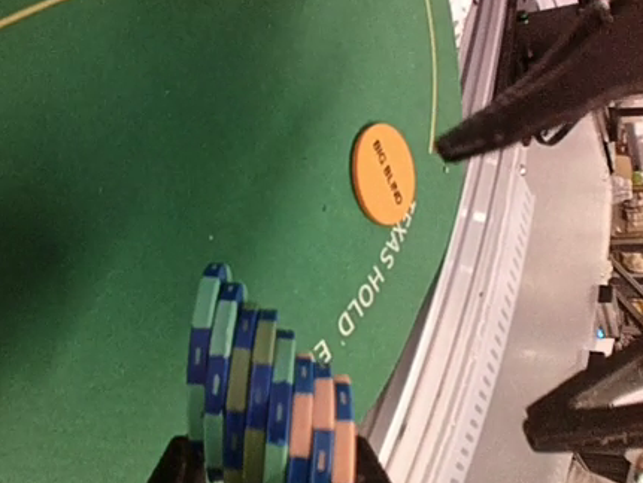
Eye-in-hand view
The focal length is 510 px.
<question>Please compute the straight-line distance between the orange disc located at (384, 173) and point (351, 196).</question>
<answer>25 millimetres.</answer>
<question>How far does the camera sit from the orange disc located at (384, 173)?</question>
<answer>240 millimetres.</answer>
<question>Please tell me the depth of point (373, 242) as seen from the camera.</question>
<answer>239 millimetres.</answer>
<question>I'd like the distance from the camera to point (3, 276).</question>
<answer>115 millimetres.</answer>
